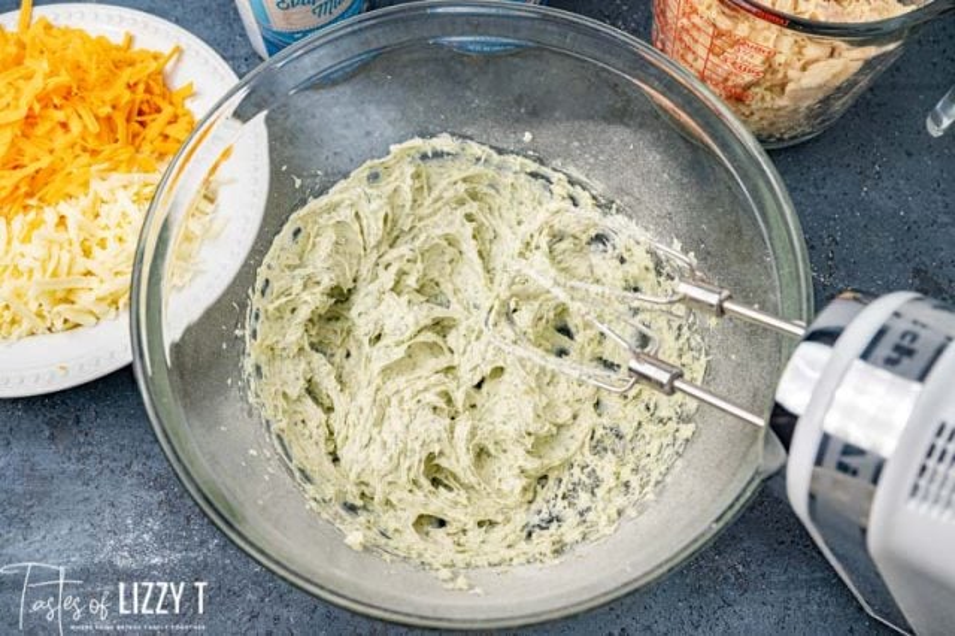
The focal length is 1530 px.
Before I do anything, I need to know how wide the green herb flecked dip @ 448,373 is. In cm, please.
Somewhere near 18.5 cm.
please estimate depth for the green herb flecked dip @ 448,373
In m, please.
I'd estimate 0.647 m.
